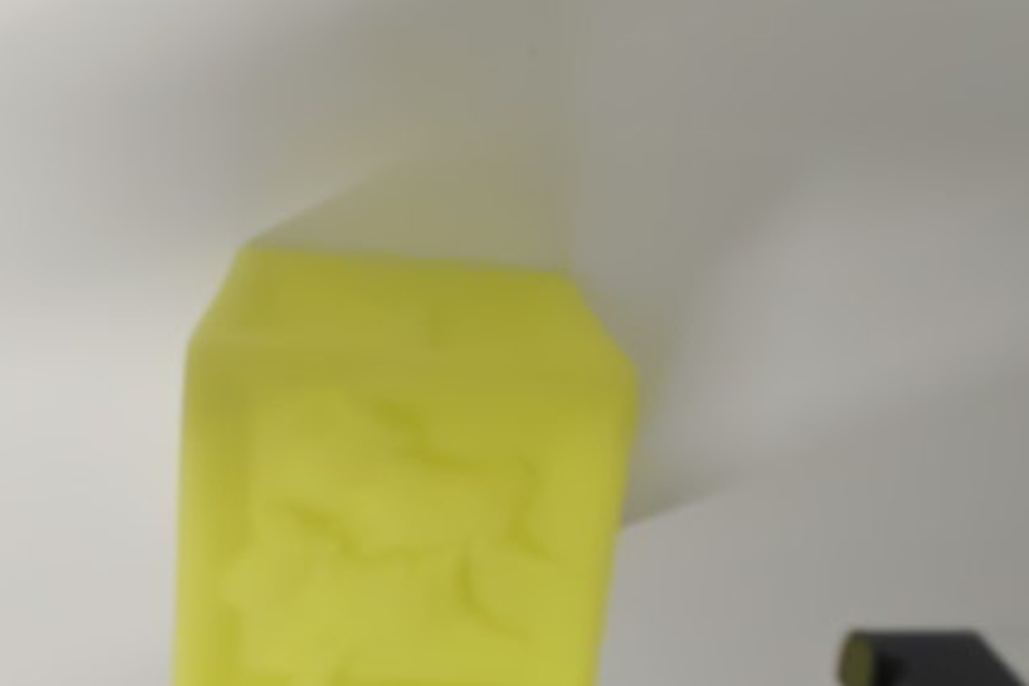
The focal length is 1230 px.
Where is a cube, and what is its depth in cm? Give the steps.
Position in the image: (405, 446)
Edge pixels: (183, 489), (620, 521)
Apparent size = sqrt((620 - 183)**2 + (521 - 489)**2) = 438 px
True size ~ 5.5 cm
Depth = focal length * true size / apparent size = 1230 * 5.5 / 438 = 15.4 cm
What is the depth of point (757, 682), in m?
0.22
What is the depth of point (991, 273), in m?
0.20
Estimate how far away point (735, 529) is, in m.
0.21
